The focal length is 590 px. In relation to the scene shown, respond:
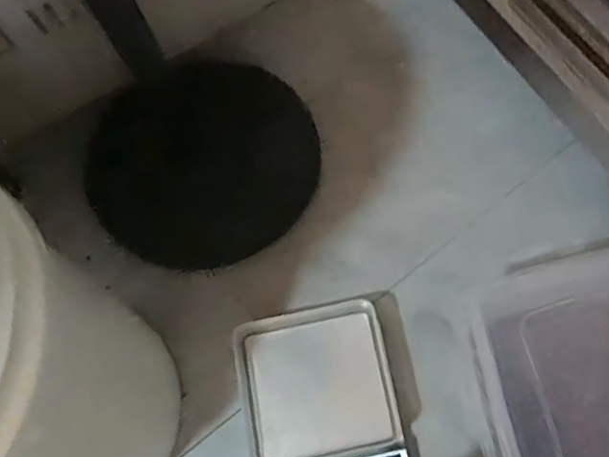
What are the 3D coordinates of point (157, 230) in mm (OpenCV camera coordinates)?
(-173, 4, 743)

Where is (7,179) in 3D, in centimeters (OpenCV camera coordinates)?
(-36.3, -5.8, 79.4)

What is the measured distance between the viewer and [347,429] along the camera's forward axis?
0.611m

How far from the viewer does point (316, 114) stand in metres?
0.830

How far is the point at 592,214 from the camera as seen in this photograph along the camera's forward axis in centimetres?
68.6

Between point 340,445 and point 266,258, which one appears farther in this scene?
point 266,258

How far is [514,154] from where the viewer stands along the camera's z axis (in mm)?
737

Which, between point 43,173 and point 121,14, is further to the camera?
point 43,173

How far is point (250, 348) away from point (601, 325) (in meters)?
0.360

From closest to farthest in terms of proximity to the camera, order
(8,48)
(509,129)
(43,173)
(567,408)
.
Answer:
(567,408)
(8,48)
(509,129)
(43,173)

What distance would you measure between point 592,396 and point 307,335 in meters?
0.297

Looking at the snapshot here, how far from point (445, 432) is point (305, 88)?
1.634ft

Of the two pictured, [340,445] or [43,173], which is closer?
[340,445]

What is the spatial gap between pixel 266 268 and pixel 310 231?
0.243 ft

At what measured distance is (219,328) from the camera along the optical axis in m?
0.733

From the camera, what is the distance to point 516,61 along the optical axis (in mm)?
635

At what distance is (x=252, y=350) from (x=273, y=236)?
17.4cm

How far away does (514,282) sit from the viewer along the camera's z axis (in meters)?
0.552

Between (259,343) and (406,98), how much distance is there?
0.392 m

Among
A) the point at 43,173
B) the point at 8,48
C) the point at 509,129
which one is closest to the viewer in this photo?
the point at 8,48

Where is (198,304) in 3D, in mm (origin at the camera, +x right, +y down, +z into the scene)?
(-125, 94, 739)

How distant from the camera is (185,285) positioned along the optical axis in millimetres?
743

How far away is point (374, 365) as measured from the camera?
2.082ft
